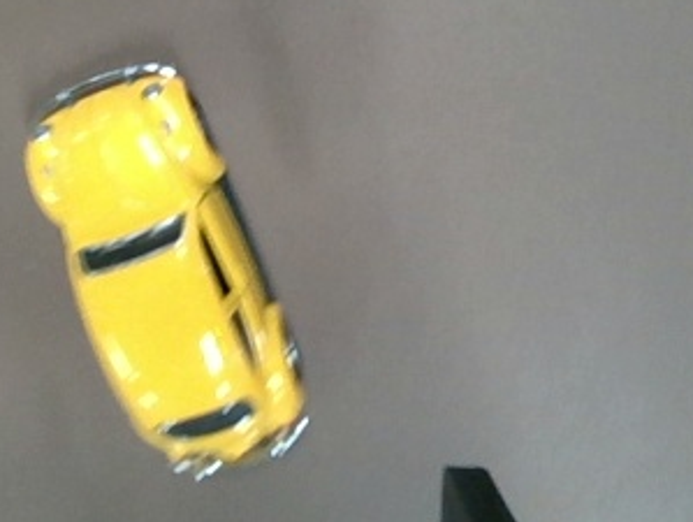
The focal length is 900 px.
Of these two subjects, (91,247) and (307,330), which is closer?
(91,247)

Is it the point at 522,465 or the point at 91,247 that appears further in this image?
the point at 522,465

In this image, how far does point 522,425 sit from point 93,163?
13.9 cm

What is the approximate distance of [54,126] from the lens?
0.722ft

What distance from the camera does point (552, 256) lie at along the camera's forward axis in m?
0.25

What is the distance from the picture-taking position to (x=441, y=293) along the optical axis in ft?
0.83

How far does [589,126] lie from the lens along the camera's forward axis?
9.42 inches

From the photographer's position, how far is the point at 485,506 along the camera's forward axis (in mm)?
140

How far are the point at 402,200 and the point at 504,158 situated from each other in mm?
29

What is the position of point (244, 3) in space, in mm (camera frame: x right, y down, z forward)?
(-27, -68, 228)

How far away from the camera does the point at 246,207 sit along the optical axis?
245 millimetres

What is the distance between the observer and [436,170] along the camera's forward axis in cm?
24.3

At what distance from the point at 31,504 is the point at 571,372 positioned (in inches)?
6.40

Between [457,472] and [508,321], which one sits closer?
[457,472]

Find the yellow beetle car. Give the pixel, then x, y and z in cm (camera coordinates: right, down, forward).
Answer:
(165, 293), at (-4.4, 0.8, 21.8)

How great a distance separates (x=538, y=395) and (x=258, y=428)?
0.261 ft

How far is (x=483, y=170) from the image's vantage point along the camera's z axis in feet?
0.80

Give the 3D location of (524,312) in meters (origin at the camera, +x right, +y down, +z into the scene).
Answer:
(0.048, 0.013, 0.254)
